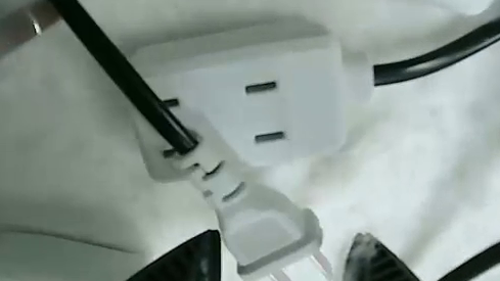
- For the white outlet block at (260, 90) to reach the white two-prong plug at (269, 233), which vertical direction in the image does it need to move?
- Down
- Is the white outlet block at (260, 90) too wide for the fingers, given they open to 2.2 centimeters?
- Yes
